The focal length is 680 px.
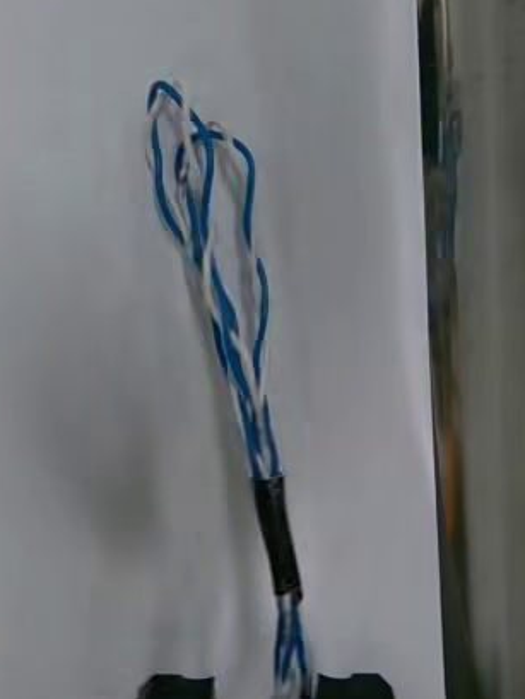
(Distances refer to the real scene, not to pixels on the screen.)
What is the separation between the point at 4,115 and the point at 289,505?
0.263 ft

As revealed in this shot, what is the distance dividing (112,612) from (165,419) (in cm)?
4.0

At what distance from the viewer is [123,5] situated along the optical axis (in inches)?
3.88

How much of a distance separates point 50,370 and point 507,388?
0.074 m

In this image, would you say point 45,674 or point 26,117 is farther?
point 45,674

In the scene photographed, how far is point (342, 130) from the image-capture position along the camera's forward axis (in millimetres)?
107

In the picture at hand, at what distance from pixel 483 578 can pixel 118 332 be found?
80 mm

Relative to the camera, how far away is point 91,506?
0.119 meters

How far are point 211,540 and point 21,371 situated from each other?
1.79 inches

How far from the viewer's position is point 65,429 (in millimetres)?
115

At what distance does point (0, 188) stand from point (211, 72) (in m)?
0.036

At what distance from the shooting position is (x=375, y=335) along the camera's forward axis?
4.60 inches

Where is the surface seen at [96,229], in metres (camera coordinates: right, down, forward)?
(-0.026, -0.019, 0.107)

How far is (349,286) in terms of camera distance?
0.114m

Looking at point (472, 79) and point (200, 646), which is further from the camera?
point (200, 646)

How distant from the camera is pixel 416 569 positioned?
0.429ft

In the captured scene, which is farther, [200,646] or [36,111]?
[200,646]

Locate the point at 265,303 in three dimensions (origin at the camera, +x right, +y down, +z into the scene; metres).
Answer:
(0.001, -0.008, 0.113)

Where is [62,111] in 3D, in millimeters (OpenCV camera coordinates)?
(-30, -35, 102)

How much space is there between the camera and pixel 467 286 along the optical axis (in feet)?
0.365

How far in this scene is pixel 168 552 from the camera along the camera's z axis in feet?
0.406
